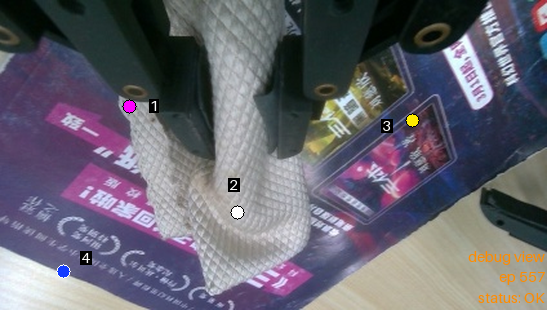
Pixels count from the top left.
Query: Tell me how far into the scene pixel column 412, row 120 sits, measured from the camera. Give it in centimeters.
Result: 12.5 cm
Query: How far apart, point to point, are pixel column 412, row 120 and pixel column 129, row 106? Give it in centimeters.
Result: 11.3 cm
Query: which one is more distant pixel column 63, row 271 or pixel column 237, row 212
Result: pixel column 63, row 271
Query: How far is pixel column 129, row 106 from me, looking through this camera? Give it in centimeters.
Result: 8.7 cm
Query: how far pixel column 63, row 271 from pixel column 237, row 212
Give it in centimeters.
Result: 11.3 cm
